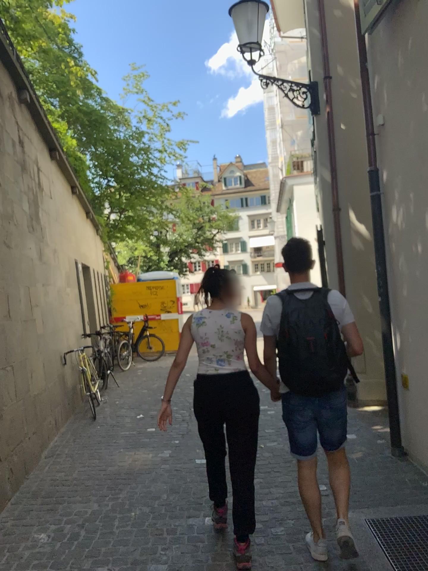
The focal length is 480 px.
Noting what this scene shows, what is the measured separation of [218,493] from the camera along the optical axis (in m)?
3.00

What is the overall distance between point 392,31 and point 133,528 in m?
4.09

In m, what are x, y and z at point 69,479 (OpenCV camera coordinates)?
(-1.26, 1.69, 4.14)

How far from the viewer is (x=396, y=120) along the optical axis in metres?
3.75

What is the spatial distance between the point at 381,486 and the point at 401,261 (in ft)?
5.91

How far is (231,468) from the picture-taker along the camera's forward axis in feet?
8.94

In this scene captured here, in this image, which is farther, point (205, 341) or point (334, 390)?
point (205, 341)

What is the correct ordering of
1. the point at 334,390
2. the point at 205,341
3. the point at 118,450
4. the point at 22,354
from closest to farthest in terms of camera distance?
the point at 334,390, the point at 205,341, the point at 22,354, the point at 118,450

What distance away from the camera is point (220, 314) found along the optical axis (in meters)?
2.80

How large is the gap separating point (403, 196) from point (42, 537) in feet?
11.8

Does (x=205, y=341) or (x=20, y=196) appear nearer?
(x=205, y=341)

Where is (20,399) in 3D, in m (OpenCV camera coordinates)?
(-1.71, 1.01, 4.20)

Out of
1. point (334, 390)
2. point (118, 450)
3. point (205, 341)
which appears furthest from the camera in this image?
point (118, 450)

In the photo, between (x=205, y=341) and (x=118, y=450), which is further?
(x=118, y=450)

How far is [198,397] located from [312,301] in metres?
0.88

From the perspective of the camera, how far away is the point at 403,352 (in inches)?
163

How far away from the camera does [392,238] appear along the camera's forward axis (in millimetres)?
4113

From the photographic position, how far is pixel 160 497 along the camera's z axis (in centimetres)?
362

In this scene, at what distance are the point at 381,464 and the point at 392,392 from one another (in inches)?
25.2

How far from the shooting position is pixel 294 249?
8.87ft

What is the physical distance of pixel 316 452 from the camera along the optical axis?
279cm

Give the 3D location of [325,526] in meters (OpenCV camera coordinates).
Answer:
(0.62, 1.36, 2.69)

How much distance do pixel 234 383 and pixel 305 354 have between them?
56 centimetres
